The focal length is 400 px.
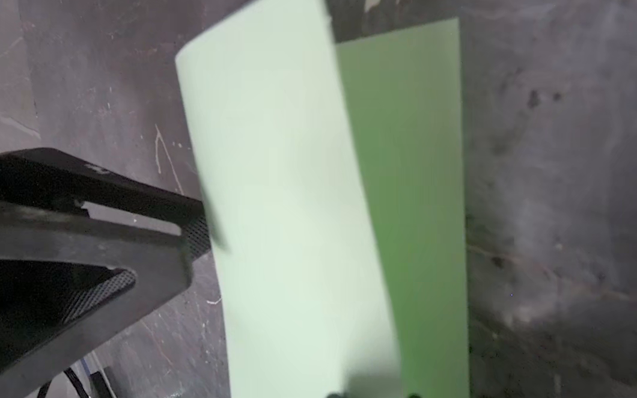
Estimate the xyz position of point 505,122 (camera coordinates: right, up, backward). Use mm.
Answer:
(36, 14, -73)

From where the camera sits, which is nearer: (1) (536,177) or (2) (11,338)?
(1) (536,177)

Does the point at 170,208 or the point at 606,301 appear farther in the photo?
the point at 170,208

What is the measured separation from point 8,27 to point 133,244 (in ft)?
1.708

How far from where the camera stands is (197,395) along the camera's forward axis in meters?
0.252

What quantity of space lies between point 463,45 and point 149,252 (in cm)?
10.3

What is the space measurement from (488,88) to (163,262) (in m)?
0.103

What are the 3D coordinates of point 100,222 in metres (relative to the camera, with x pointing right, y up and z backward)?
(-0.062, -0.006, -0.129)

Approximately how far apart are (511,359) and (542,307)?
1.5 cm

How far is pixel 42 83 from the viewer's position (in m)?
0.421

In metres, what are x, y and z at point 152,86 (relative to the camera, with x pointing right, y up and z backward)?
(-0.079, 0.052, -0.208)

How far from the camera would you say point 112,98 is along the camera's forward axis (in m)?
0.260

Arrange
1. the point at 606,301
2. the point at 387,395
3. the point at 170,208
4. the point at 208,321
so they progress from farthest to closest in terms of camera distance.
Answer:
the point at 208,321 > the point at 170,208 > the point at 387,395 > the point at 606,301

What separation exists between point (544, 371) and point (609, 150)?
4.4 cm

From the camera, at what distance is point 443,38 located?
3.12 inches

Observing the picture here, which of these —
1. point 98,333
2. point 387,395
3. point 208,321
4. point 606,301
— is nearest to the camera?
point 606,301

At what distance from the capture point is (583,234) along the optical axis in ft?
0.216

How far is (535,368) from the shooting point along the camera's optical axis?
7.9cm

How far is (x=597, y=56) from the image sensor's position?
2.30 inches

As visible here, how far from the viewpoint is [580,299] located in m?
0.069

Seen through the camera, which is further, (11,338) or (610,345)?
(11,338)

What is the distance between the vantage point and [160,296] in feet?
0.438
